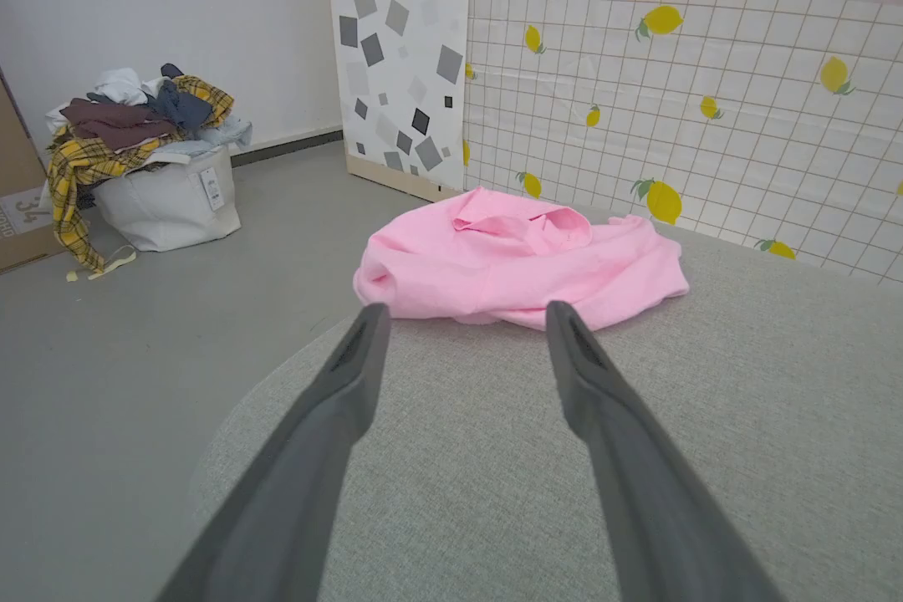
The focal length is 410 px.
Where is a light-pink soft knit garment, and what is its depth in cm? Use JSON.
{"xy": [496, 270], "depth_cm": 29.6}
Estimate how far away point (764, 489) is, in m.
0.207
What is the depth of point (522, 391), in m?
0.266
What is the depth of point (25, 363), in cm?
78.9
